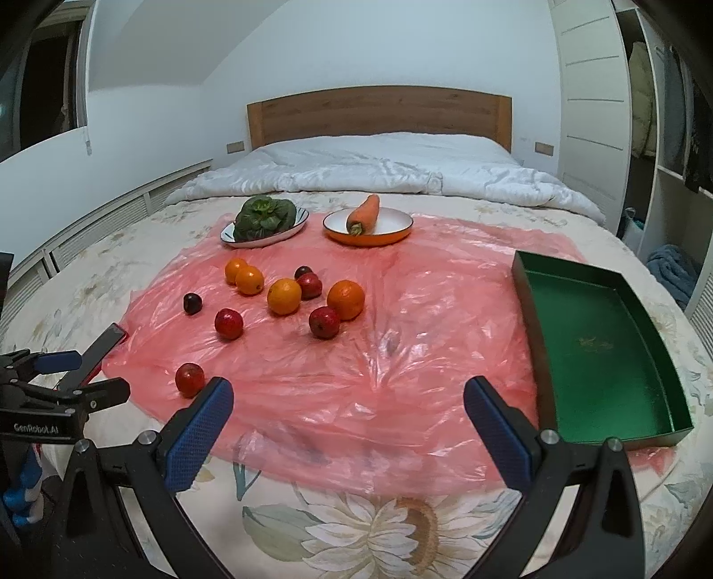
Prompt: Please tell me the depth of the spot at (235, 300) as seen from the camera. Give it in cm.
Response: 34.7

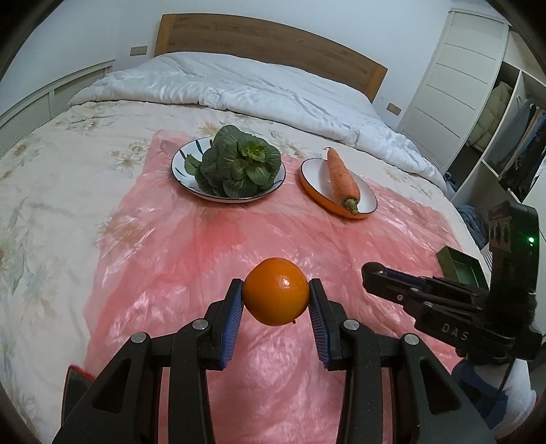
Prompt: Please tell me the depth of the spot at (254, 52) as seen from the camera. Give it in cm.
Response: 110.2

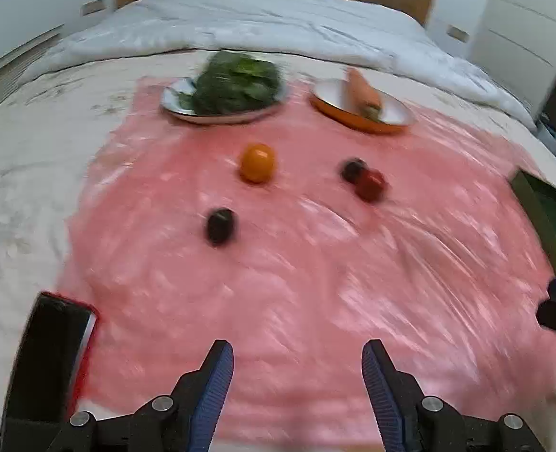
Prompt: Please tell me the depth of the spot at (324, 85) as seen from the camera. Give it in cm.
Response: 46.8

